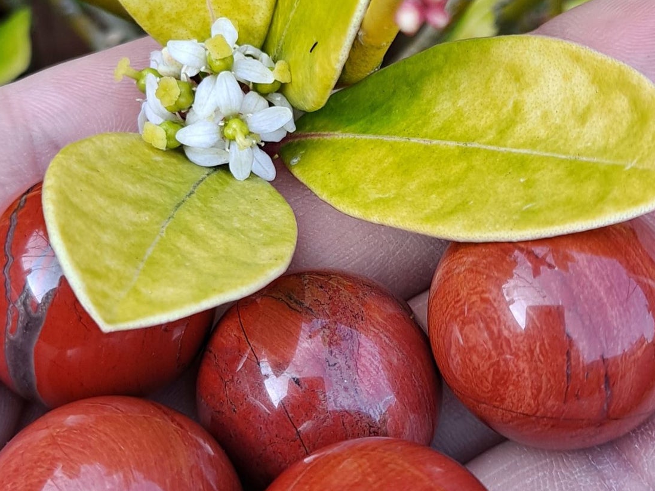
Tell me the distance from the camera to the green leaf @ (500, 141). Roughly is fine. Don't use digits.
Answer: Seventeen centimetres.
The flower cluster @ (215, 101) is less than 23 centimetres from camera, true?
Answer: Yes.
What depth would a depth sensor at the camera report for the spot at pixel (605, 133)? Roughly is fine. Don't use digits.
Answer: Sixteen centimetres.
Is it more than 41 centimetres from the camera to the spot at pixel (368, 163)?
Answer: No.
Estimate the camera's range to the spot at pixel (470, 433). Roughly is fine. Don't use digits.
Answer: Nineteen centimetres.
What's the depth of the spot at pixel (309, 315) in this frame? Roughly is fine. Don't use digits.
Answer: Seventeen centimetres.
Distance, the green leaf @ (500, 141) to the flower cluster @ (215, 101)? Roughly is fine. Don't use digits.
Answer: Three centimetres.
